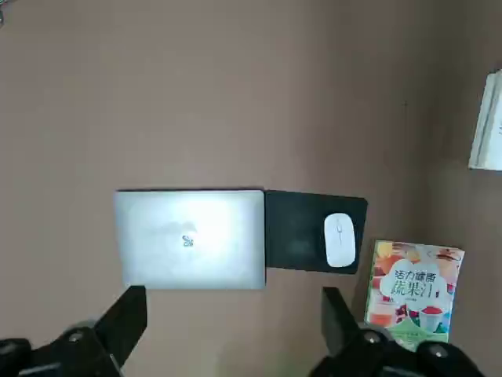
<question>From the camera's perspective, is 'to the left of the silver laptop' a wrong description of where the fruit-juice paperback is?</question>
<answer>yes</answer>
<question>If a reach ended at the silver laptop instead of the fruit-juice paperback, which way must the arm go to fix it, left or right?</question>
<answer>right</answer>
